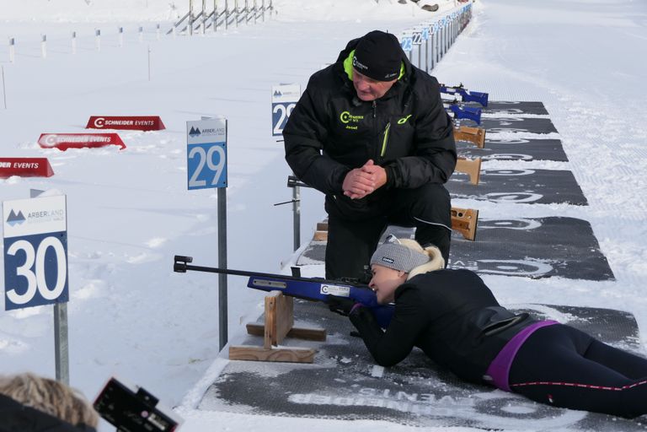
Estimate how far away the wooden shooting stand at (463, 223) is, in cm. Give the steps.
Edge pixels: (465, 208), (465, 239)
True size ~ 20.3 cm
Apparent size = 239 - 208 = 31 px
Focal length ~ 1040 px
Depth = focal length * true size / apparent size = 1040 * 20.3 / 31 = 681.0 cm
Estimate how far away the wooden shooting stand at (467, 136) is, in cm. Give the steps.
Edge pixels: (454, 135), (485, 138)
True size ~ 34.3 cm
Apparent size = sqrt((485 - 454)**2 + (138 - 135)**2) = 31 px
Depth = focal length * true size / apparent size = 1040 * 34.3 / 31 = 1150.7 cm
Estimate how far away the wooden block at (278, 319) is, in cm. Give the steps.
Edge pixels: (276, 291), (276, 346)
True size ~ 24.4 cm
Apparent size = 346 - 291 = 55 px
Depth = focal length * true size / apparent size = 1040 * 24.4 / 55 = 461.4 cm
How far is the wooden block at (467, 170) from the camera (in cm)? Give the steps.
Edge pixels: (476, 157), (476, 184)
True size ~ 24.0 cm
Apparent size = 184 - 157 = 27 px
Depth = focal length * true size / apparent size = 1040 * 24.0 / 27 = 924.4 cm
